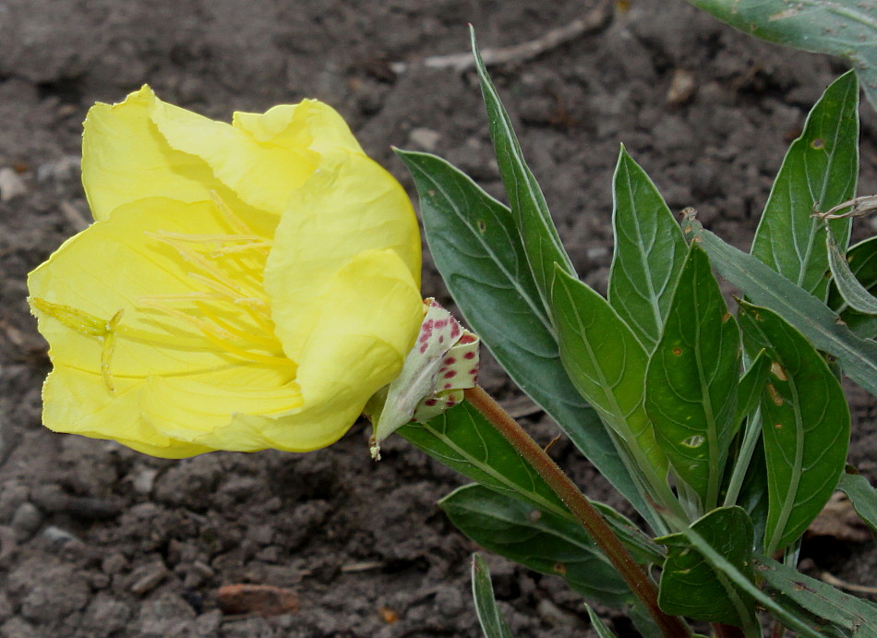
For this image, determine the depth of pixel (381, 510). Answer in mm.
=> ~370 mm
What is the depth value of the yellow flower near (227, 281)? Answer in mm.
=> ~253 mm
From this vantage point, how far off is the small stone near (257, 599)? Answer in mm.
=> ~347 mm
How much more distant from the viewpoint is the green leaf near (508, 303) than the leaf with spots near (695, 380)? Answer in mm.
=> ~55 mm
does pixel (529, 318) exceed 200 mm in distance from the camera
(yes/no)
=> yes
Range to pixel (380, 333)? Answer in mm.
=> ~227 mm
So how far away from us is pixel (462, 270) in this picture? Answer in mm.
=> ~299 mm
